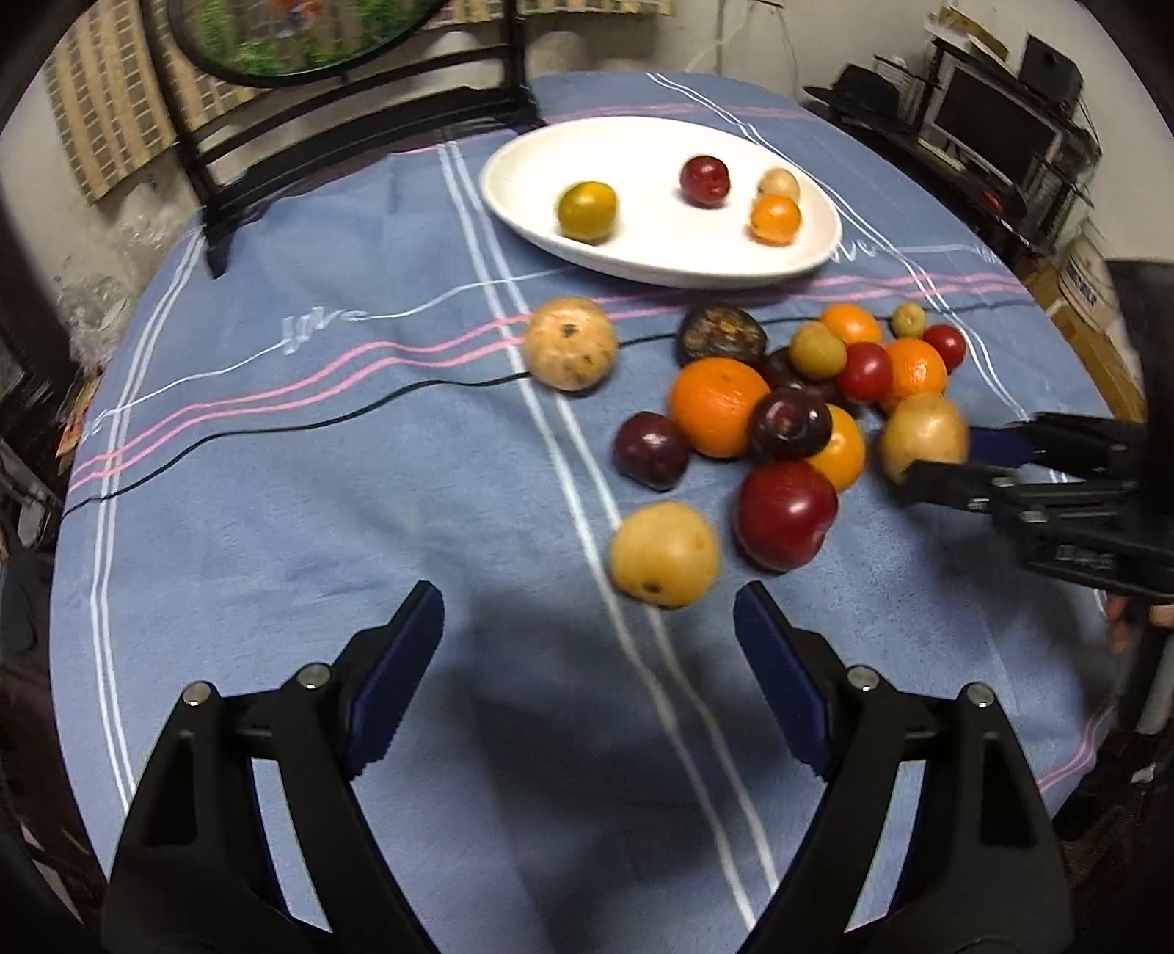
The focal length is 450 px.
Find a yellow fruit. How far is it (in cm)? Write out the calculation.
Position in the image: (664, 553)
Edge pixels: (615, 530), (714, 579)
Size in the image = sqrt((714 - 615)^2 + (579 - 530)^2) = 110 px
Physical size ≈ 3.9 cm
Distance from the camera = focal length * physical size / size in the image = 450 * 3.9 / 110 = 16.0 cm
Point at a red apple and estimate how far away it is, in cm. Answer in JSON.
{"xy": [785, 514], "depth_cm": 14.7}
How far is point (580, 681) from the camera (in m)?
0.148
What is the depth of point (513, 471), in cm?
18.9
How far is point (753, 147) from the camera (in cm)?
30.7
